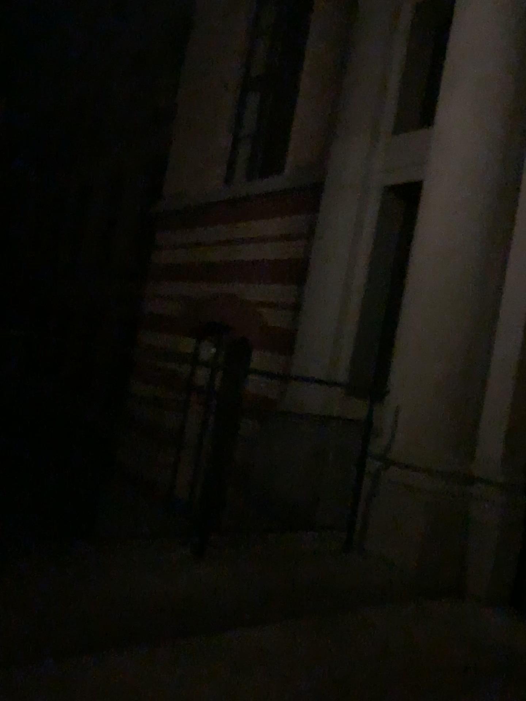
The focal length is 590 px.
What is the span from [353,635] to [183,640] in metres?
0.83

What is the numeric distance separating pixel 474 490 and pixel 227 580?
1677mm

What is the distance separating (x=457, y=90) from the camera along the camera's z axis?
12.8 feet

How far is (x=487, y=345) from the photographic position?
12.7ft

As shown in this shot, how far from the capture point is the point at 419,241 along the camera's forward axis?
394 centimetres

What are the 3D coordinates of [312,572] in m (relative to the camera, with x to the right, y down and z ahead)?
(0.27, 1.23, 3.17)

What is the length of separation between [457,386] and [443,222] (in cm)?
106

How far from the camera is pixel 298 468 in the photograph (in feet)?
11.3

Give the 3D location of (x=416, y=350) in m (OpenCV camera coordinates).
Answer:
(1.01, 0.05, 3.87)

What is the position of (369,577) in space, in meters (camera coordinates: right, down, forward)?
(0.60, 1.31, 3.29)

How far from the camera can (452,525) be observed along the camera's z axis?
361cm

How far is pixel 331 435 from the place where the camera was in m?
3.57

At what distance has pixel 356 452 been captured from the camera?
12.2 ft

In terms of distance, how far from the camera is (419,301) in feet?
12.8

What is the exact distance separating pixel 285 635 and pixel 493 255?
8.50ft

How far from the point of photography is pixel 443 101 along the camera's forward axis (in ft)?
12.9
